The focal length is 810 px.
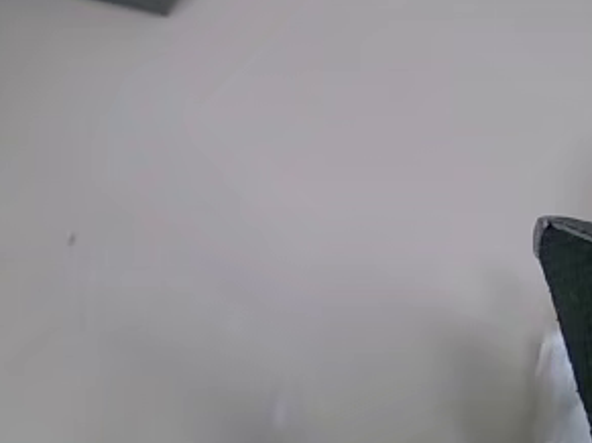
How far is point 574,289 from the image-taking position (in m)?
0.10

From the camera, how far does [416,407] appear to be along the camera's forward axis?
208 mm

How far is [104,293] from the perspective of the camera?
21.8cm

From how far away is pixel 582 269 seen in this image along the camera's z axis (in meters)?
0.10

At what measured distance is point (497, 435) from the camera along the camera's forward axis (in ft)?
0.67

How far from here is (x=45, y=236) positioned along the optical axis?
0.23 m
